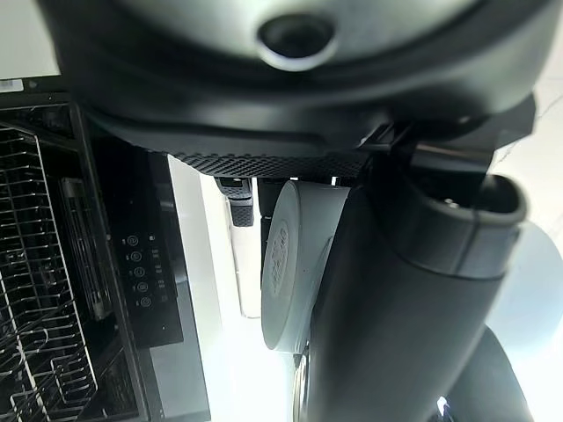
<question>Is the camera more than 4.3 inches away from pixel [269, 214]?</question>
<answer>Yes</answer>
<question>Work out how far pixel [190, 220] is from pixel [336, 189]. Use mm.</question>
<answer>358 millimeters</answer>
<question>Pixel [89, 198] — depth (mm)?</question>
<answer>403 millimeters</answer>
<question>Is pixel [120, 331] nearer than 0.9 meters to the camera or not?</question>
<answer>Yes</answer>
